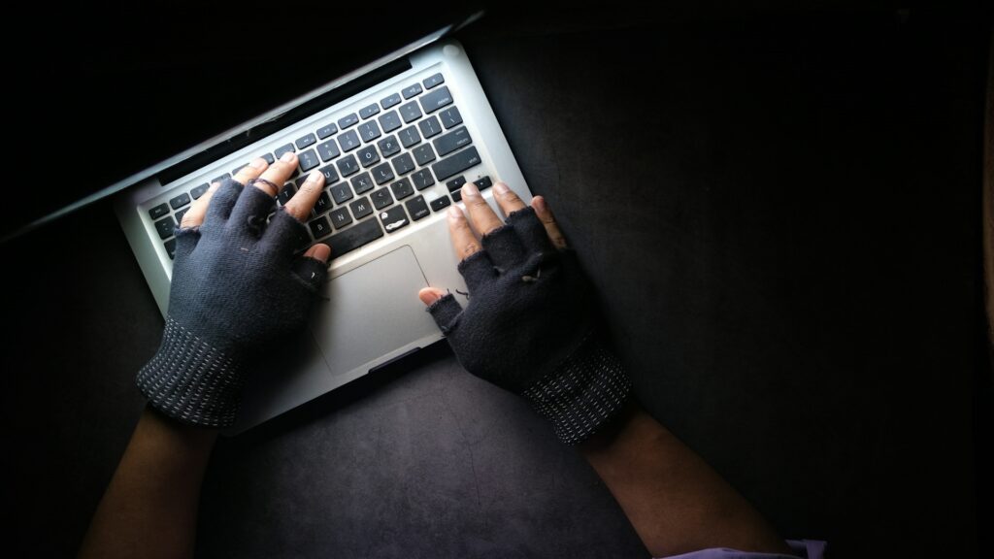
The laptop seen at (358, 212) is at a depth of 53 centimeters.
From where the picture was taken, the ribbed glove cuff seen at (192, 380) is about 52 centimeters away.
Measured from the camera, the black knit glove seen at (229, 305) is 52 centimeters away.
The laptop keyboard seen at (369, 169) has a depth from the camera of 53 centimeters.
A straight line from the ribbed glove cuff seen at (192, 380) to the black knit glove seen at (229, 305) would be 7 centimeters long.
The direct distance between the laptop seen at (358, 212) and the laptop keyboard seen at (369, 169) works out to 4 centimeters.
